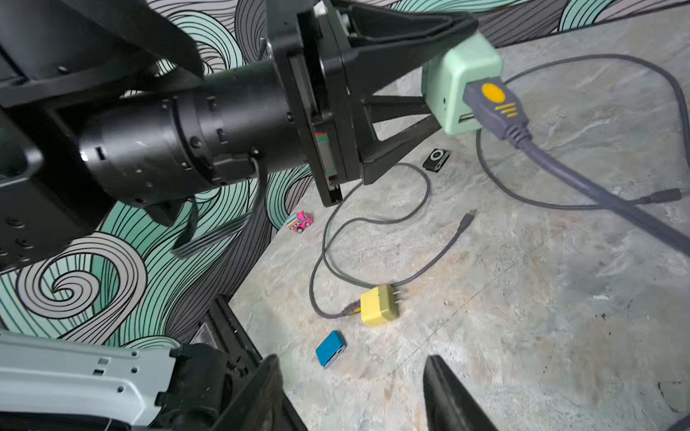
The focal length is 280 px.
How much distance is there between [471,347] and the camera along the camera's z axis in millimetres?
301

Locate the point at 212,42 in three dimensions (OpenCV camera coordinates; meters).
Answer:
(-0.268, -0.330, 0.564)

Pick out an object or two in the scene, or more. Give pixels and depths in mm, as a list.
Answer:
- grey plug (493,107): 121 mm
- adapter (459,84): 132 mm

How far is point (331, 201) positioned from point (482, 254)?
0.858ft

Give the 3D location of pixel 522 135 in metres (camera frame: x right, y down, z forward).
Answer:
(0.074, -0.031, 0.115)

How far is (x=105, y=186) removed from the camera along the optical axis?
13.7 centimetres

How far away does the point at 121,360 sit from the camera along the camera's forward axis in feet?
0.981

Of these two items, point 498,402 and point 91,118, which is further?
point 498,402

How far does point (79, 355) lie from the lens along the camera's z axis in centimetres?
28.2

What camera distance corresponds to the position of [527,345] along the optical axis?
0.896 feet

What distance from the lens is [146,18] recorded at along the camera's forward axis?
11.6 centimetres

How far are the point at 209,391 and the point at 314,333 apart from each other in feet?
0.521

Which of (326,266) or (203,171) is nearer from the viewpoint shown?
(203,171)

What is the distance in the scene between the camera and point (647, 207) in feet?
0.901

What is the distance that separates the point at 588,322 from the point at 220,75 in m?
0.350

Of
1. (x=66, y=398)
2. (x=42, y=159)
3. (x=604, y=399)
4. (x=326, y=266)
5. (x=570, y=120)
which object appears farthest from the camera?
(x=326, y=266)

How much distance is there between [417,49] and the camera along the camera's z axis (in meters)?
0.125
